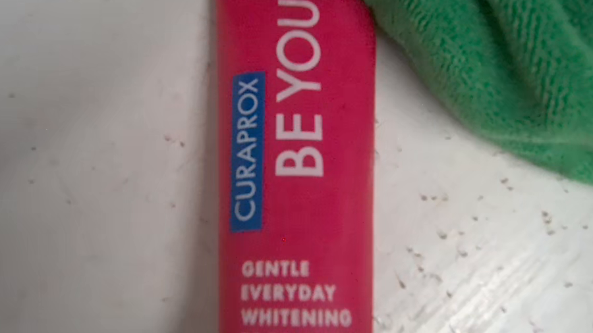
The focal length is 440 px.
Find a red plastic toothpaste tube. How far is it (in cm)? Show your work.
Position in the image: (293, 22)
Edges: (220, 223), (371, 222)
Size in the image = √((371 - 220)² + (223 - 222)²) = 151 px
Real size ≈ 3.1 cm
Depth = focal length × real size / size in the image = 440 × 3.1 / 151 = 9.0 cm
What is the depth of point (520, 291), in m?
0.11
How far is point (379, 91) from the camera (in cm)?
11.1
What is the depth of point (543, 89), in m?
0.09
